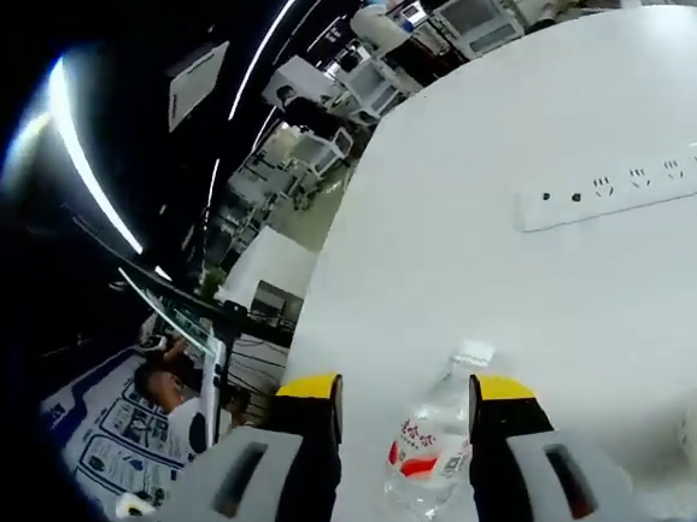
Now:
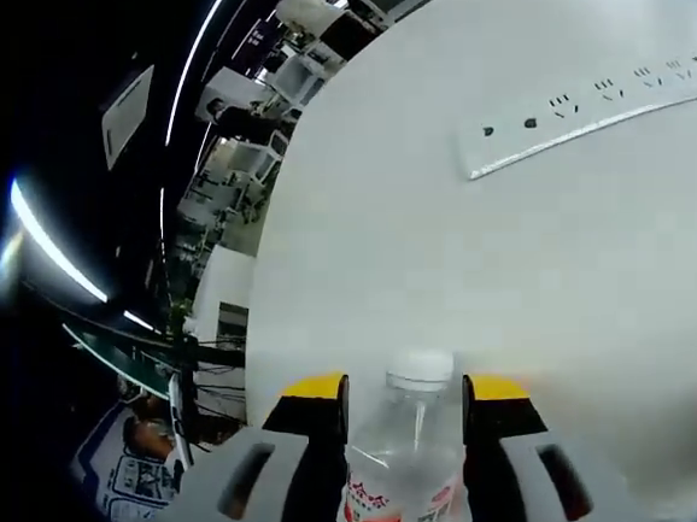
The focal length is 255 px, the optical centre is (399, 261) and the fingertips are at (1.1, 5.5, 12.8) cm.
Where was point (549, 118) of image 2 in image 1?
[590, 196]
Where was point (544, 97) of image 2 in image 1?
[590, 176]
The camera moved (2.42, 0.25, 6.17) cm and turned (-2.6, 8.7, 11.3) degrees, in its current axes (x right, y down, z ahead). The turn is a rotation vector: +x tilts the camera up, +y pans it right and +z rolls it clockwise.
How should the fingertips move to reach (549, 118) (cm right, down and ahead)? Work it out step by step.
Same point in image 1: (590, 196)
Lens distortion: too large to triangulate
Depth by eye ≈ 13.6 cm
Right of the camera ≈ 10.6 cm
Down from the camera ≈ -10.1 cm
Offset = (right, down, depth) − fingertips = (10.6, -10.1, 13.6) − (1.1, 5.5, 12.8) = (9.5, -15.6, 0.8) cm
Between the fingers? no
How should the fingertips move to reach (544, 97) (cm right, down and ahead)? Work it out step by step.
Same point in image 1: (590, 176)
Lens distortion: too large to triangulate
Depth by eye ≈ 14.1 cm
Right of the camera ≈ 11.1 cm
Down from the camera ≈ -12.6 cm
Offset = (right, down, depth) − fingertips = (11.1, -12.6, 14.1) − (1.1, 5.5, 12.8) = (10.0, -18.1, 1.3) cm
Between the fingers? no
